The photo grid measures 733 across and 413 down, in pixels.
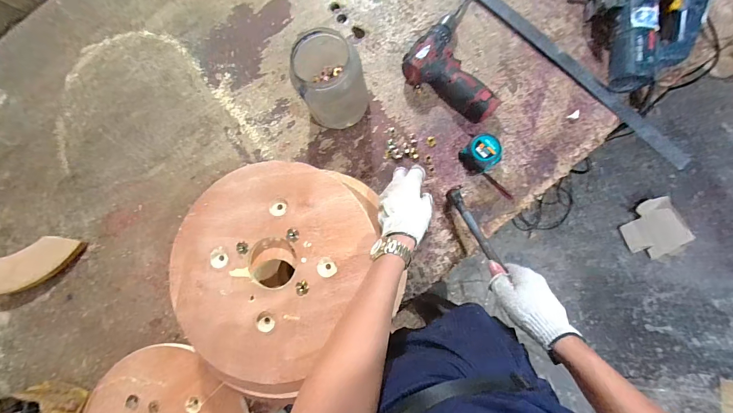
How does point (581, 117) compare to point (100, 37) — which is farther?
point (100, 37)

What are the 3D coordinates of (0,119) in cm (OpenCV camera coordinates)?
(-77.5, -18.4, 69.3)

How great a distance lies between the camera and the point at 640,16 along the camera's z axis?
1.831 feet

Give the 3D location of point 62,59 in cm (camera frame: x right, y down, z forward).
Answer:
(-67.7, -32.7, 73.0)

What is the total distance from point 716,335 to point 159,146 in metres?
1.78

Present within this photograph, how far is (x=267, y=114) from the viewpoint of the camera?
0.67 meters

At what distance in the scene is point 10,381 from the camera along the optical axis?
662 mm

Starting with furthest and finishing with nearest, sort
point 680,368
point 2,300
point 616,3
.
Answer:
point 680,368 → point 2,300 → point 616,3

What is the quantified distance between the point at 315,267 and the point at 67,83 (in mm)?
703

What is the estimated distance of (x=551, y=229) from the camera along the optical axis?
49.75 inches

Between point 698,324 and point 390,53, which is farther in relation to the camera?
point 698,324

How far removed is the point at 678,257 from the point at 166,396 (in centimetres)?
160.3

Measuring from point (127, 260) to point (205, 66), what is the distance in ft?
1.40

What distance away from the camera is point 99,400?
24.27 inches

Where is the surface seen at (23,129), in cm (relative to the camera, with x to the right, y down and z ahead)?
(-73.5, -16.5, 70.3)

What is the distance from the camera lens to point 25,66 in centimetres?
72.0

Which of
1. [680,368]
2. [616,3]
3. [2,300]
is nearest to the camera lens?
[616,3]

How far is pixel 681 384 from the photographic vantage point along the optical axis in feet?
3.62

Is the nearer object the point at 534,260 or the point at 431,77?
the point at 431,77

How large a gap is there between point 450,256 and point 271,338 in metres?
0.33

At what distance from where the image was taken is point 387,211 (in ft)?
1.60

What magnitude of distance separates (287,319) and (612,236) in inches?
50.24

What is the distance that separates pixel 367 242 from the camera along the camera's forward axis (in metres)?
0.49
